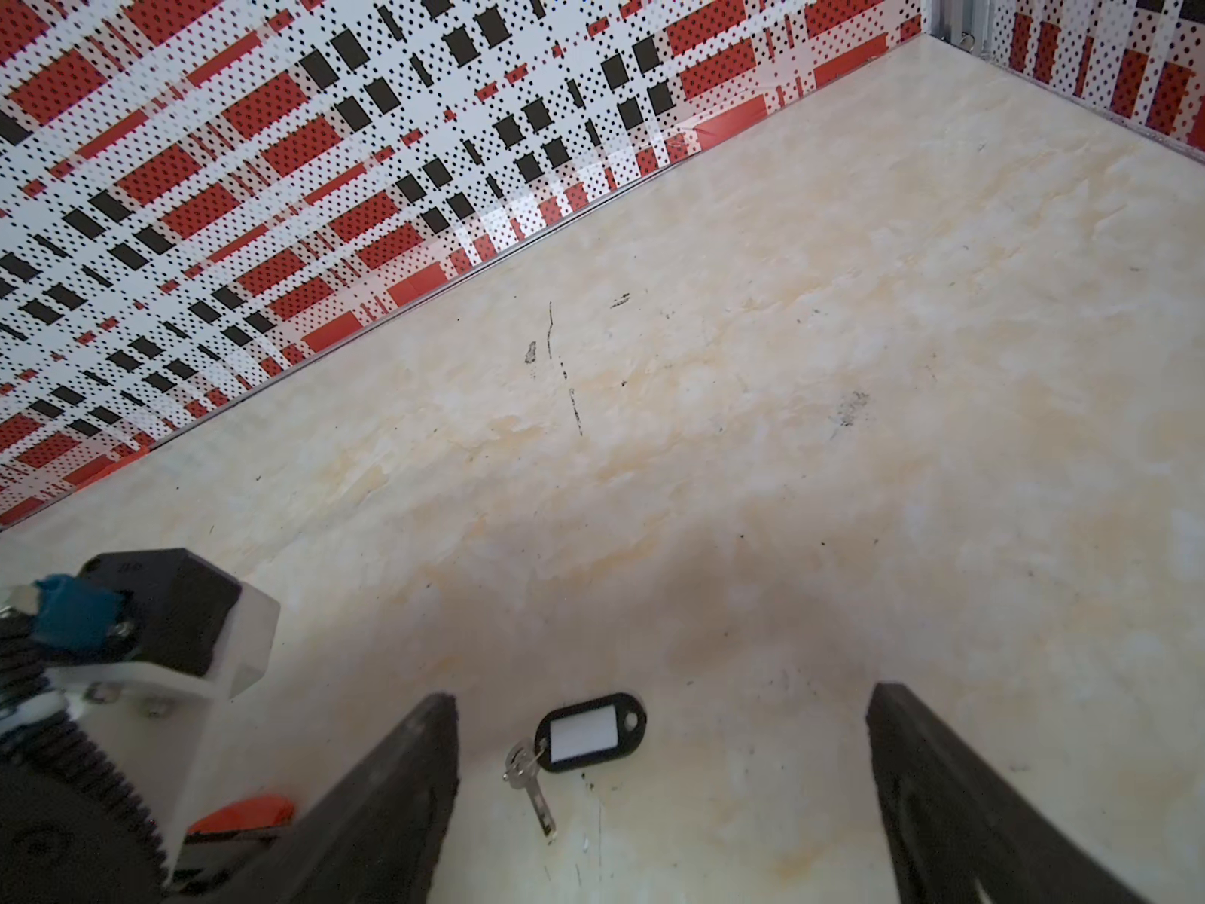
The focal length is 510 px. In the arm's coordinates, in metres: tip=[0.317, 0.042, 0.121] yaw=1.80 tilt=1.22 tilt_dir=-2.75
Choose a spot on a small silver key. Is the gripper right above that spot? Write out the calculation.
Small silver key: pixel (521, 764)
Going straight down, the gripper lands at: (783, 812)
Gap right in the image ≈ -0.106 m
Gap up in the image ≈ 0.020 m
Image right, in the arm's axes = (cos(yaw), sin(yaw)) = (cos(1.80), sin(1.80)) = (-0.227, 0.974)
Image up, in the arm's axes = (-sin(yaw), cos(yaw)) = (-0.974, -0.227)
Move = gap right × image right + gap up × image up = -0.106 × (-0.227, 0.974) + 0.020 × (-0.974, -0.227) = (0.005, -0.108) m
Goal = tip + move = (0.317, 0.042) + (0.005, -0.108) = (0.322, -0.066) m
Length of the move = √(0.005² + (-0.108)²) = 0.108 m
Lined up (within 0.02 m)? 0.108 ≥ 0.02, so no
